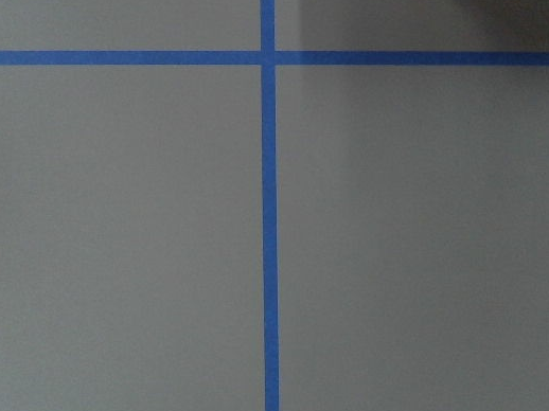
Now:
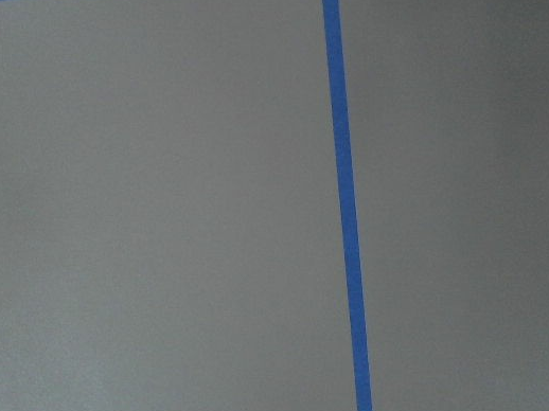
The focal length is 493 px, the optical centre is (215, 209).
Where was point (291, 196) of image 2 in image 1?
[220, 270]
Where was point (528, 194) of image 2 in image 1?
[433, 288]
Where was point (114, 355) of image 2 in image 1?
out of view
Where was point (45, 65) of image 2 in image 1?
[2, 127]
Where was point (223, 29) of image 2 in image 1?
[171, 113]
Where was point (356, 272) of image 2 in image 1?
[275, 347]
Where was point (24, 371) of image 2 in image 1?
out of view
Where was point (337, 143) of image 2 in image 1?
[266, 225]
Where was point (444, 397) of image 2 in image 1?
out of view
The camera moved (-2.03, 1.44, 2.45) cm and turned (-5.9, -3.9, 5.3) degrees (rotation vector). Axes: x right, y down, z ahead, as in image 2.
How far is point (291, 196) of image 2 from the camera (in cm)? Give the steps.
Match in image 1: (220, 270)
Lens distortion: small
With the camera's turn undone = (220, 270) rotated by (5.9, 3.9, -5.3) degrees = (257, 217)
Shift in x = 257 − 291 = -34 px
Pixels from centre = 257 − 215 = 42 px
Depth = (focal length × move right − pixels from centre × move ahead) / shift = (493 × (-2.03) − 42 × 2.45) / (-34) = (-1000.79 − 102.9) / (-34) = -1103.69 / (-34) = 32.5 cm
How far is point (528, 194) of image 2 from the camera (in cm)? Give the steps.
Match in image 1: (433, 288)
Lens distortion: small
With the camera's turn undone = (433, 288) rotated by (5.9, 3.9, -5.3) degrees = (476, 216)
Shift in x = 476 − 528 = -52 px
Pixels from centre = 476 − 215 = 261 px
Depth = (focal length × move right − pixels from centre × move ahead) / shift = (493 × (-2.03) − 261 × 2.45) / (-52) = (-1000.79 − 639.45) / (-52) = -1640.24 / (-52) = 31.5 cm
